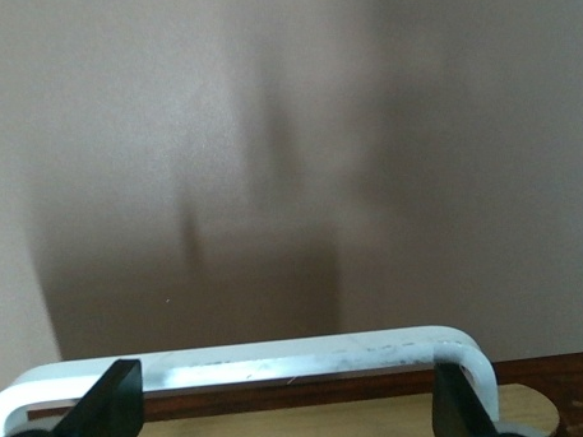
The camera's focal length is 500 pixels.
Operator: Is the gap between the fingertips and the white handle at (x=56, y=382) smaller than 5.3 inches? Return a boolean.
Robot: True
